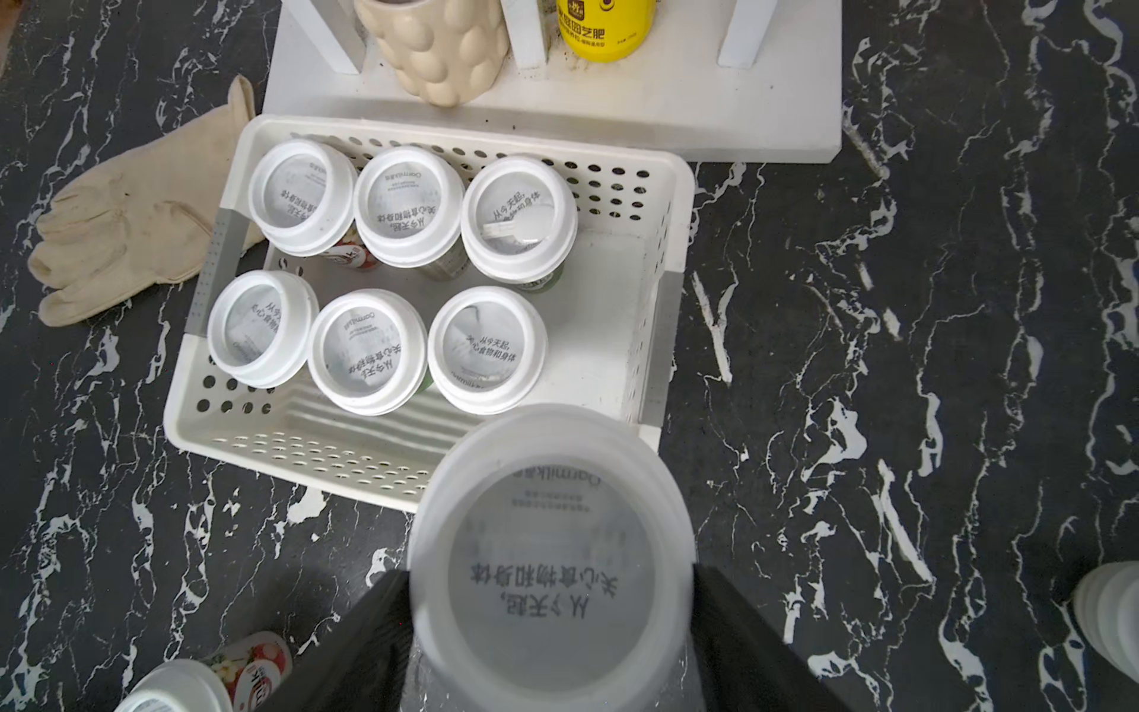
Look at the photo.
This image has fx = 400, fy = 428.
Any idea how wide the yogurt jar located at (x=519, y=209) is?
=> That'd be about 7.0 cm.
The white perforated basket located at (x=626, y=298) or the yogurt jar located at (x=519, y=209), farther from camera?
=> It's the white perforated basket.
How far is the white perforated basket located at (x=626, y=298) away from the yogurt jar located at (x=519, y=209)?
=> Straight line: 10.3 cm.
